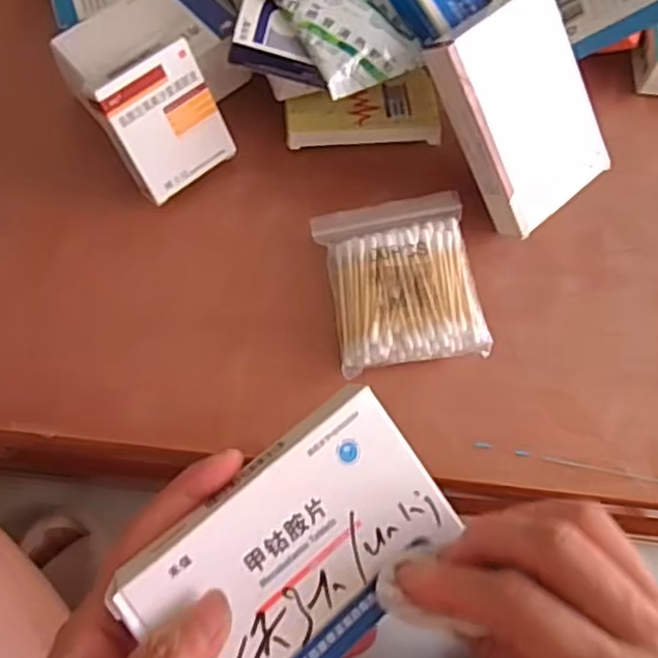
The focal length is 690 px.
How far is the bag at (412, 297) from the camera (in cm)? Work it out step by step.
Endpoints: (383, 204), (419, 362)
True span ~ 9.3 cm
Apparent span = sqrt((419 - 383)**2 + (362 - 204)**2) = 162 px
Distance = focal length * true span / apparent span = 690 * 9.3 / 162 = 39.6 cm
